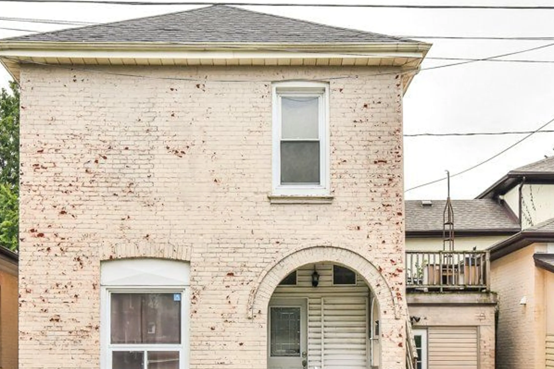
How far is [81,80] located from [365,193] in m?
4.87

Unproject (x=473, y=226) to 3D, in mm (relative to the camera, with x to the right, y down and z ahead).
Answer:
(6631, 1441, 30210)

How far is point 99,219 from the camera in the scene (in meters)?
13.8

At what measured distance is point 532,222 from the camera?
3060 centimetres

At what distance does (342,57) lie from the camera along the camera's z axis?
14.1 m

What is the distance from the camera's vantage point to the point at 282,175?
14213mm

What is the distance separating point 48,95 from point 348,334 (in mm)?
6508

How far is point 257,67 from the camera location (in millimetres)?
14218

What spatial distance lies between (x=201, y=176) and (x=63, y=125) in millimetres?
2330

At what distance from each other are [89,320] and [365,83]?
18.9ft

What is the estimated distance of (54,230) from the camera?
13.7 meters

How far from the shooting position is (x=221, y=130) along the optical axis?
14081mm

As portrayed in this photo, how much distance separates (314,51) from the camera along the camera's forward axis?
14027mm

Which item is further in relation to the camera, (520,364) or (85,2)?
(520,364)

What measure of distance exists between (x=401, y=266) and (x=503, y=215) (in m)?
18.7

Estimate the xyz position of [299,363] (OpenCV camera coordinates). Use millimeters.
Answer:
(395, 3128, 15365)

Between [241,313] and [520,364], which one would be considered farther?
[520,364]

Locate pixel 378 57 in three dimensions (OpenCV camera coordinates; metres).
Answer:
(1.57, -1.98, 14.07)

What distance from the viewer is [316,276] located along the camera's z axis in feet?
50.7

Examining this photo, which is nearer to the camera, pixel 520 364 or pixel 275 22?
pixel 275 22

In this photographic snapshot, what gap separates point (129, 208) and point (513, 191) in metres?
21.0
